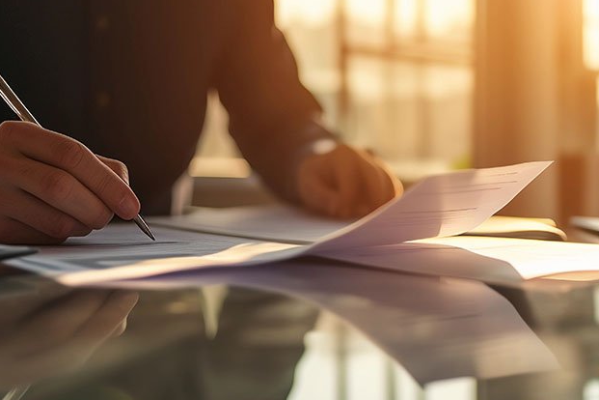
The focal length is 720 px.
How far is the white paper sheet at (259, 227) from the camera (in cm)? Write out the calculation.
Edges: (148, 219), (322, 239)
Physical size: about 17.7 cm
Size in pixels = sqrt((322 - 148)^2 + (239 - 219)^2) = 175 px
Depth = focal length * physical size / size in pixels = 720 * 17.7 / 175 = 72.8 cm
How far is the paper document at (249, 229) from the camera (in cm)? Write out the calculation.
Edges: (15, 266), (522, 188)
Physical size: about 31.8 cm
Size in pixels = sqrt((522 - 15)^2 + (266 - 188)^2) = 513 px
Depth = focal length * physical size / size in pixels = 720 * 31.8 / 513 = 44.6 cm
